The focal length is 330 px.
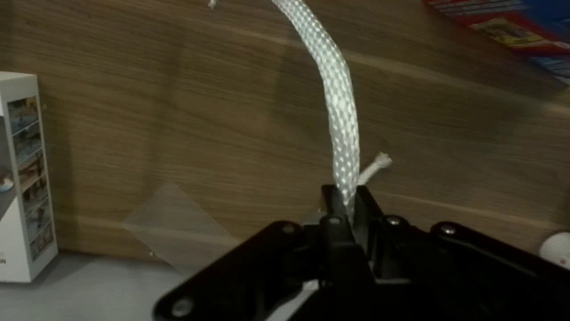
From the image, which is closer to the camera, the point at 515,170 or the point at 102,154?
the point at 102,154

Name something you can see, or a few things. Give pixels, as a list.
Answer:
- braided rope (342, 102)

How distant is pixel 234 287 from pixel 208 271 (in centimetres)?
1.1

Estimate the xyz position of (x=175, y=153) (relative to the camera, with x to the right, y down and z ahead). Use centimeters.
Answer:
(-13.5, -1.1, 39.7)

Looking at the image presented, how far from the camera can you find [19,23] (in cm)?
33.4

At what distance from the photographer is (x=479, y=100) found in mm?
404

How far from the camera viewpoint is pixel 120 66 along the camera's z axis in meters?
0.356

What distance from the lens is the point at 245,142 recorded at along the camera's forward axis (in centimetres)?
39.9

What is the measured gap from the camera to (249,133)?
395mm

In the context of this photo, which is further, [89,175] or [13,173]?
[89,175]

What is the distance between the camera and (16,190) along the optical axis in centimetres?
34.0

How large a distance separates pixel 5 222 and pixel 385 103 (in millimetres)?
443

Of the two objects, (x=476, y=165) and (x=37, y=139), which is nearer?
(x=37, y=139)

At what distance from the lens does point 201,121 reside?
1.263 feet

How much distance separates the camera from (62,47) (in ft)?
1.131

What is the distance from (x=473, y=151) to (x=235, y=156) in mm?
310

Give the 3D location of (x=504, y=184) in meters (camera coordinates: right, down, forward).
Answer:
(0.303, 0.030, 0.455)

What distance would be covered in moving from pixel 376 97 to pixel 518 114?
19.1 centimetres
